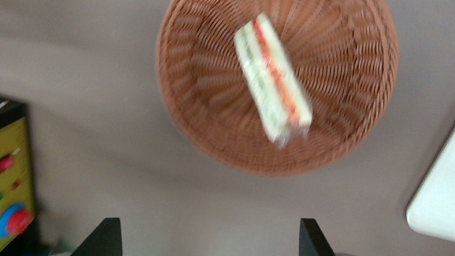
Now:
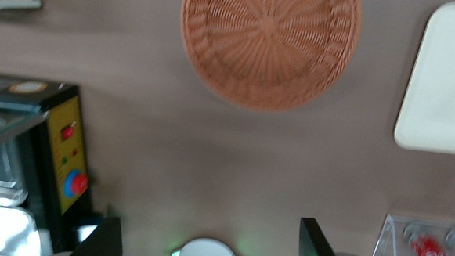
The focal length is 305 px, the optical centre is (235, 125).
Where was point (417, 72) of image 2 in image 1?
[450, 149]
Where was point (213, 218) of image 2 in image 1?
out of view
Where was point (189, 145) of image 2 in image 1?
[159, 189]
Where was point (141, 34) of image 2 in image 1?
[109, 54]
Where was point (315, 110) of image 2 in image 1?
[315, 173]
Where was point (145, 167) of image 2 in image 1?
[104, 205]
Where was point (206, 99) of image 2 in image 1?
[184, 141]
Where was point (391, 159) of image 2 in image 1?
[397, 238]
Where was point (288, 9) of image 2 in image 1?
[300, 51]
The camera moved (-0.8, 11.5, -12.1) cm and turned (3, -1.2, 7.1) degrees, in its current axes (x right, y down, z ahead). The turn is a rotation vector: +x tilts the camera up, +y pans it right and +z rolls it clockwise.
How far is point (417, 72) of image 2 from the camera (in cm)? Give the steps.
Same point in image 1: (450, 149)
Lens distortion: small
Corrected for the turn = (450, 149) rotated by (-3, 1.2, -7.1) degrees = (463, 138)
Parallax in y = 138 − 72 = 66 px
Pixels from centre = 138 − 125 = 13 px
Depth = (focal length × move down − pixels from centre × move ahead) ÷ parallax = (305 × 11.5 − 13 × (-12.1)) ÷ 66 = (3507.5 − (-157.3)) ÷ 66 = 3664.8 ÷ 66 = 55.5 cm
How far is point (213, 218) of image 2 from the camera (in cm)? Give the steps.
Same point in image 1: out of view, so can't triangulate
Depth by eye ≈ 73.3 cm
